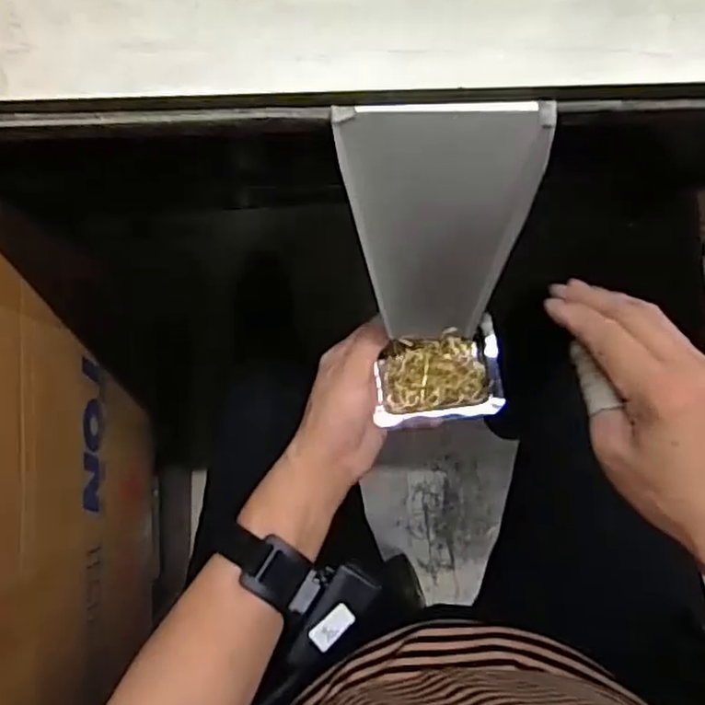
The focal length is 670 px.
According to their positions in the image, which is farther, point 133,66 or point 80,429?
point 80,429

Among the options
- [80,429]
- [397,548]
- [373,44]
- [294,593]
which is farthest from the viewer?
[397,548]

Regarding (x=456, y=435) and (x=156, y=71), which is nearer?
(x=156, y=71)

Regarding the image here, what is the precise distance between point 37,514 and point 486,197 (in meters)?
0.41

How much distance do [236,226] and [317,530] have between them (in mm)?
654

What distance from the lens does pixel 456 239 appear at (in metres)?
0.43

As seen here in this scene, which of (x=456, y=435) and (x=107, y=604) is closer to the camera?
(x=107, y=604)

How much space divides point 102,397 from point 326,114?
1.355 ft

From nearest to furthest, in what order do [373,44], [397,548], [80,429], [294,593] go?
1. [373,44]
2. [294,593]
3. [80,429]
4. [397,548]

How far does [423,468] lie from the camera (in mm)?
1068

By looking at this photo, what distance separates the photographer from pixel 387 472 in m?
1.06

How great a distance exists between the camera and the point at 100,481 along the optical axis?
649 millimetres

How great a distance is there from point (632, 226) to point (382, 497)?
544 mm

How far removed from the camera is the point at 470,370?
0.48 metres

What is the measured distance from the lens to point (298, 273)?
101.5cm

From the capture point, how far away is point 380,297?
1.442 ft

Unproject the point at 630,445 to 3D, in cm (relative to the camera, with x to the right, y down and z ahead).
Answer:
(13.5, 4.5, 32.4)

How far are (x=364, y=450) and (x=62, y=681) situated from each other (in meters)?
0.33

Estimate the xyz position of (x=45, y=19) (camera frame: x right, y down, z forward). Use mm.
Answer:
(-161, -175, 353)

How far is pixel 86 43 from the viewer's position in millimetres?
352

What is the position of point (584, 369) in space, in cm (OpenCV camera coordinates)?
(12.2, 0.9, 35.3)

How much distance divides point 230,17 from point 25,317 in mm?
288

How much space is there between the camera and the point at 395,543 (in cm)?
105.0
